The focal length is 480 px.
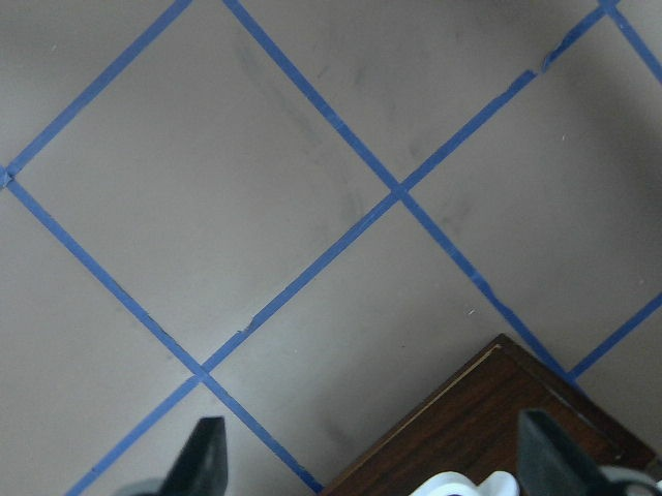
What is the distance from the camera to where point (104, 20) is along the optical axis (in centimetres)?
39.5

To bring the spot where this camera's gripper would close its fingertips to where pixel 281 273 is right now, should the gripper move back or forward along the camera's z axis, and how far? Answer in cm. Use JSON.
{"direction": "forward", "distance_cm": 26.8}

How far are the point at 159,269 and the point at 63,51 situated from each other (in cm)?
19.9

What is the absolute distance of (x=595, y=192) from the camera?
42.9 cm

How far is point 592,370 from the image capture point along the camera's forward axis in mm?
451

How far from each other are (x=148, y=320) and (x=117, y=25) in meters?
0.254

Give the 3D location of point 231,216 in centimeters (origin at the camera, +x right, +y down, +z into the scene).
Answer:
(-9.3, -2.5, 42.0)

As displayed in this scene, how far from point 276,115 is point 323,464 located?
32.5 cm

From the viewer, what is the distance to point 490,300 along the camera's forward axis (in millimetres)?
438

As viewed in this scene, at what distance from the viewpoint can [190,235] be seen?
0.421 meters

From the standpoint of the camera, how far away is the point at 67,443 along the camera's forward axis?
1.449ft

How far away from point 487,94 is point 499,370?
236 mm

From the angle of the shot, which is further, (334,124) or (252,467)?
(252,467)

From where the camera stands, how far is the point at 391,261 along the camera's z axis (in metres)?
0.430

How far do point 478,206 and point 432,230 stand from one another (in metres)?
0.046

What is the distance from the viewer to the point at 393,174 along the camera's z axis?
0.421 m

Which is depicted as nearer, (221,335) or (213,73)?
(213,73)

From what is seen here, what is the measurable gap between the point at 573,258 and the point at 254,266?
29.0 cm

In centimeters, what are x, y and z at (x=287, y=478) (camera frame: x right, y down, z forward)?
(-4.7, 22.2, 45.3)

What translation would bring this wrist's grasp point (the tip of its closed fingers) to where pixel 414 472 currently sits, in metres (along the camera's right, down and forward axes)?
(0.049, 0.118, 0.213)

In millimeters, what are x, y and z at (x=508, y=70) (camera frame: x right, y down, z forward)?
(148, -151, 413)

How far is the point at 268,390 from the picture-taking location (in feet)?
1.448

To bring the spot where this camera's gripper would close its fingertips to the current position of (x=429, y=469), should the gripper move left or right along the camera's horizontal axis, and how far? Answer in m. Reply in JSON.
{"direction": "right", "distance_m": 0.059}

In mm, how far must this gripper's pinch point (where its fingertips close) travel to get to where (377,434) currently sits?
316
